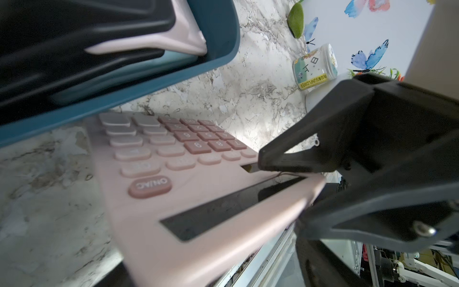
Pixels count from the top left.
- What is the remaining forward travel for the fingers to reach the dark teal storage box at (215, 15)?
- About 13.7 centimetres.
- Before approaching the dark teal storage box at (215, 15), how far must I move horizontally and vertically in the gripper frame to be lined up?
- Left 1.6 centimetres / up 12.5 centimetres.
